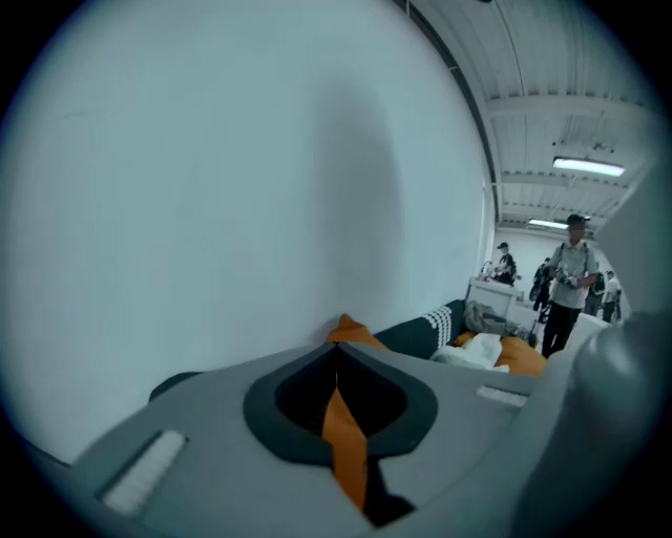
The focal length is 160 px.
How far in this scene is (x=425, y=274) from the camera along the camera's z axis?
0.546 metres

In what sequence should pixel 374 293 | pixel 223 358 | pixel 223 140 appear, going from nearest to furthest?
pixel 223 140
pixel 223 358
pixel 374 293

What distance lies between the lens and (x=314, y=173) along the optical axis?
23.4 centimetres

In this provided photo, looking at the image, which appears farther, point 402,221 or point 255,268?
point 402,221

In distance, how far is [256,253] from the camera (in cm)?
20.7

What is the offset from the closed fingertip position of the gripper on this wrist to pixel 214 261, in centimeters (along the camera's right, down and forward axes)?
(-16.4, -6.0, 6.5)

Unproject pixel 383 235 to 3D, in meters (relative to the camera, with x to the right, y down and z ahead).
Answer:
(0.113, -0.073, 0.361)

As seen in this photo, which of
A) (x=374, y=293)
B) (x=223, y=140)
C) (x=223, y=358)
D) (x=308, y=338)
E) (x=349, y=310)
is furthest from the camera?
(x=374, y=293)

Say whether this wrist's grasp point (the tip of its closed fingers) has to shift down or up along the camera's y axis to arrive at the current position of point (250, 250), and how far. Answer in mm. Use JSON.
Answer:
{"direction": "up", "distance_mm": 75}

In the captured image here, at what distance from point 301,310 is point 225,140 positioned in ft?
0.928

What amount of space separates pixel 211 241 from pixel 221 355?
17.1 cm

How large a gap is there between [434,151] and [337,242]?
0.572m

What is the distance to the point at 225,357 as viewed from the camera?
0.639ft

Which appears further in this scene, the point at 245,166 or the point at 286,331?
the point at 286,331

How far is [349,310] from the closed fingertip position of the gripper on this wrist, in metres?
0.230

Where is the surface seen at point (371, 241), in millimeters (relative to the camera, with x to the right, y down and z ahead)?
(77, -56, 339)

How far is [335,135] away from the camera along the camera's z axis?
239 millimetres

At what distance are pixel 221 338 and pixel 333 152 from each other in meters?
0.354

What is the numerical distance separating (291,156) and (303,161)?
2.2cm

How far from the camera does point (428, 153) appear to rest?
0.443 meters

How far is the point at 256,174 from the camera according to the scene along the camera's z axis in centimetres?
18.5

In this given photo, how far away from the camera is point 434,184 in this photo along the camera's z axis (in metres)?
0.490

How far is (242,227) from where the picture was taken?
189 millimetres

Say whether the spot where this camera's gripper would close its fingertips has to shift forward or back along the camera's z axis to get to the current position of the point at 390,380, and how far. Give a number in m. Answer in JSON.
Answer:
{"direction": "back", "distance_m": 0.049}

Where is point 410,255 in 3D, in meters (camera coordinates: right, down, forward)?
(0.223, -0.032, 0.451)

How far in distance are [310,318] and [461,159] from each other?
3.913 feet

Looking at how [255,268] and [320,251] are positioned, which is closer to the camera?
[255,268]
